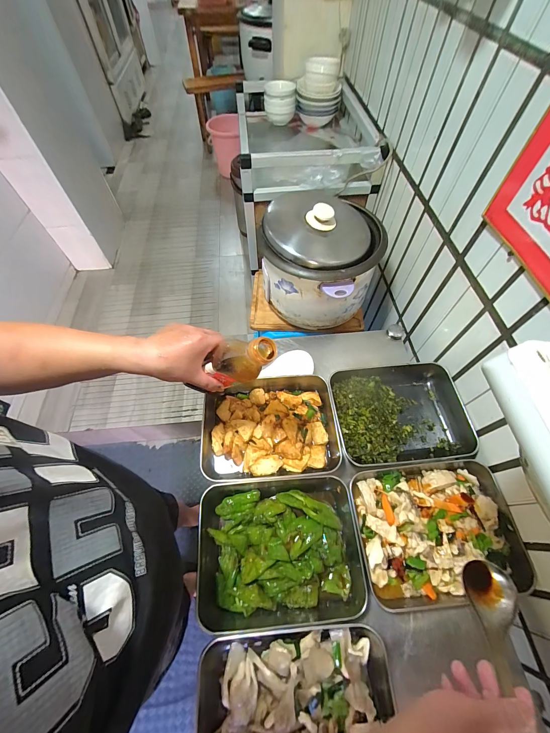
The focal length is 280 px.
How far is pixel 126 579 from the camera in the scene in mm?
257

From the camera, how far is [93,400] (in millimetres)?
1191

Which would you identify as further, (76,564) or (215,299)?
(215,299)

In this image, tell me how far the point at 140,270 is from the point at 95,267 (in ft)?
0.77

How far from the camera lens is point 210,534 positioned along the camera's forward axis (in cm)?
47.0

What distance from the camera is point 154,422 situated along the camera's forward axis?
1.16 meters

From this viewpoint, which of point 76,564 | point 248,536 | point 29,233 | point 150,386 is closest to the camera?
point 76,564

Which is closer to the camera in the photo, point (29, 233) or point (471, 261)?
point (471, 261)

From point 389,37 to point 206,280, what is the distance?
1124mm

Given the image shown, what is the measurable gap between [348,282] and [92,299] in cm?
151.6

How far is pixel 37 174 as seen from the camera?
121.1 centimetres

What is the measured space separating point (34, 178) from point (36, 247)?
33.0 cm

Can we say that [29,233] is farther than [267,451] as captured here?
Yes

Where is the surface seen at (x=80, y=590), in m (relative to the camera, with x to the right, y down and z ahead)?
(-0.160, 0.184, 0.231)

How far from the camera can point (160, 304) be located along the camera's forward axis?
1.48m

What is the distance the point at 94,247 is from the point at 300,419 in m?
1.55

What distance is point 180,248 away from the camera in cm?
176.7

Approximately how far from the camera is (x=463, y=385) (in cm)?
56.0

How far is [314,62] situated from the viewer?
0.98 m

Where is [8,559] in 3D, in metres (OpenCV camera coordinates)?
(-0.190, 0.137, 0.200)

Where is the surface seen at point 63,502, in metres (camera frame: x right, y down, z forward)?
(-0.185, 0.119, 0.245)

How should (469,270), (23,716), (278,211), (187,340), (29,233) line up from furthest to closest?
(29,233) → (278,211) → (469,270) → (187,340) → (23,716)

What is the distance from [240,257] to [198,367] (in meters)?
1.44
